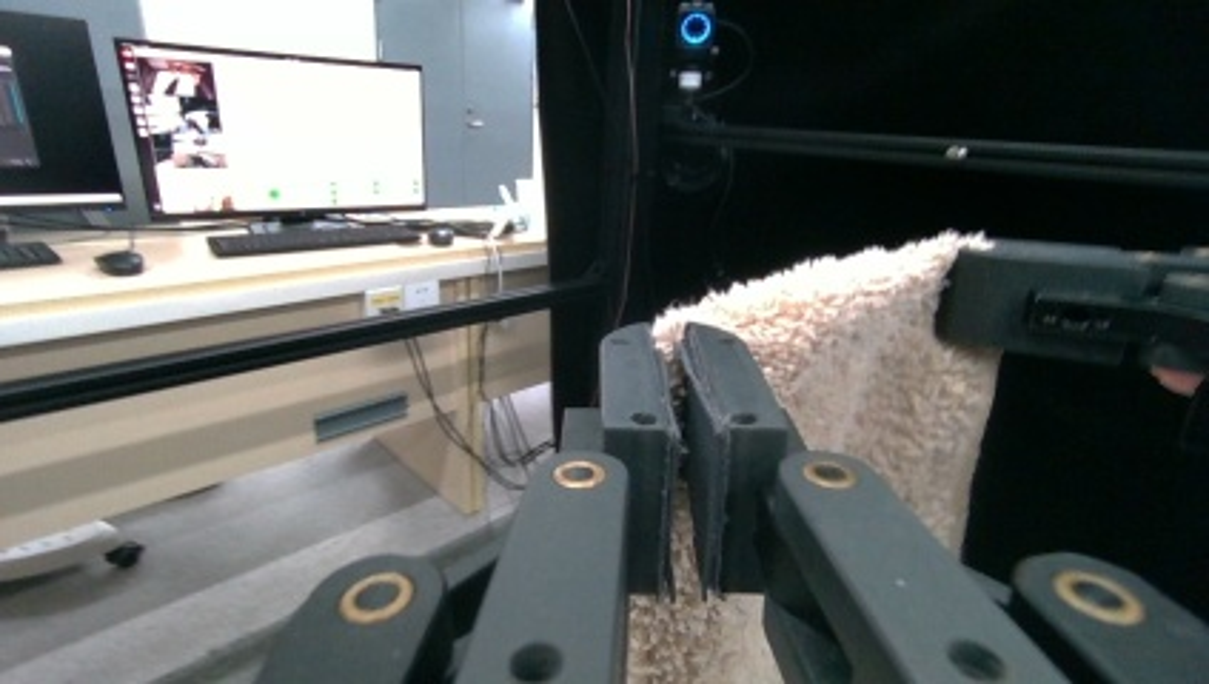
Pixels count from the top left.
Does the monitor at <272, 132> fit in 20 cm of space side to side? no
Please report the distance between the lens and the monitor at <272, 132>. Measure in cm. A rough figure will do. around 138 cm
